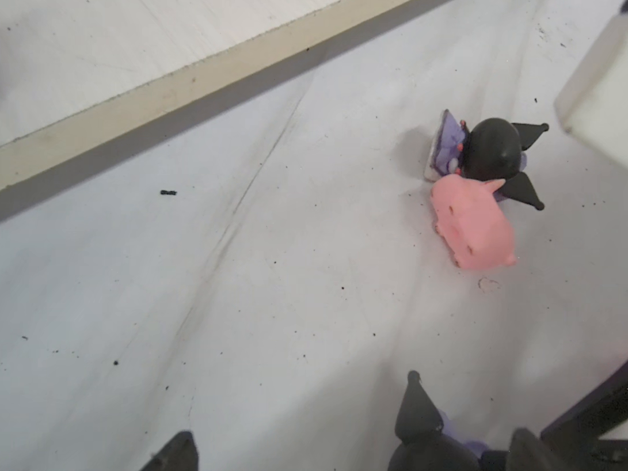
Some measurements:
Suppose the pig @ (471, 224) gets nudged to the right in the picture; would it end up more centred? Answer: no
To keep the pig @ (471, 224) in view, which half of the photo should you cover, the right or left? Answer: left
